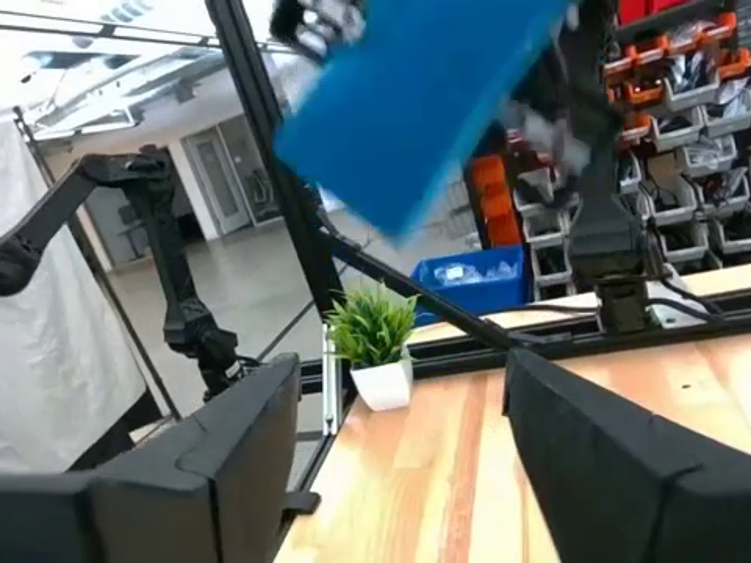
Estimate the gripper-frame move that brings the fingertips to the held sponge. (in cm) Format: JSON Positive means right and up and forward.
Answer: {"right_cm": 1.4, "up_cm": 5.6, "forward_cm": 7.9}
